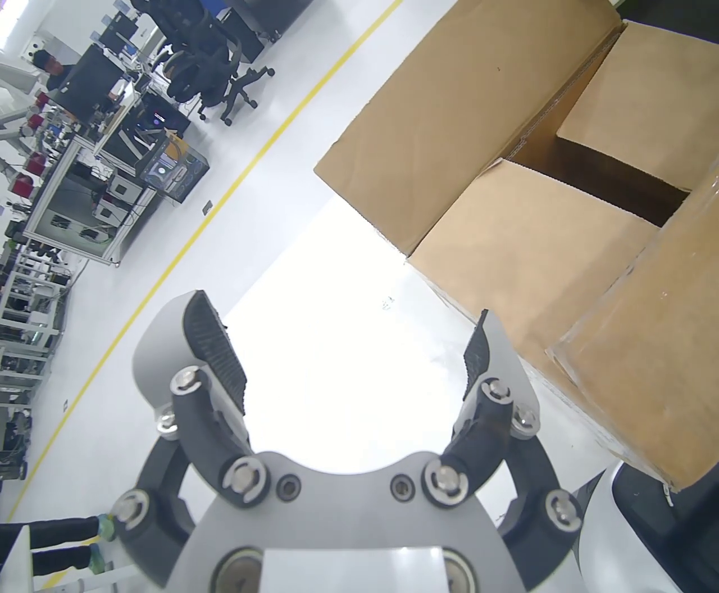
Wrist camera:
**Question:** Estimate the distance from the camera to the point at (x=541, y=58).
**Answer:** From the viewpoint of this photo, the point at (x=541, y=58) is 0.22 m away.

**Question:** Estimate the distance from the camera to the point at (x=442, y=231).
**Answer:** From the viewpoint of this photo, the point at (x=442, y=231) is 0.24 m away.

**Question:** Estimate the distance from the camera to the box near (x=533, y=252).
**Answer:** From the viewpoint of this photo, the box near (x=533, y=252) is 0.19 m away.

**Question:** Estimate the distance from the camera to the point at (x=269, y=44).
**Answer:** From the viewpoint of this photo, the point at (x=269, y=44) is 2.69 m away.

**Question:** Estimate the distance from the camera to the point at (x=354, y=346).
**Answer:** From the viewpoint of this photo, the point at (x=354, y=346) is 0.44 m away.

